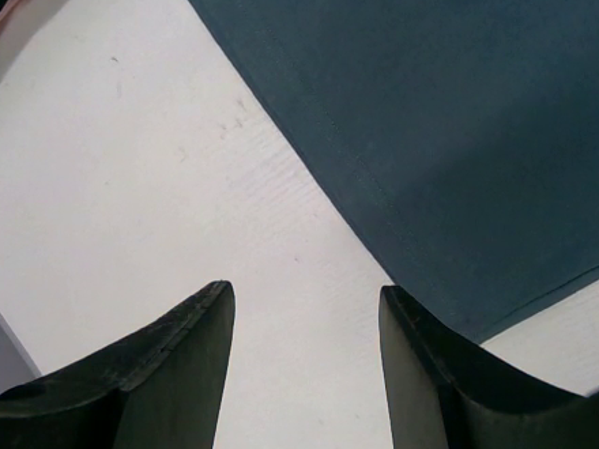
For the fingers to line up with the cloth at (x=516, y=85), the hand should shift four inches to the right.
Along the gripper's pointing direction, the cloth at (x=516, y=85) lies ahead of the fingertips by five inches.
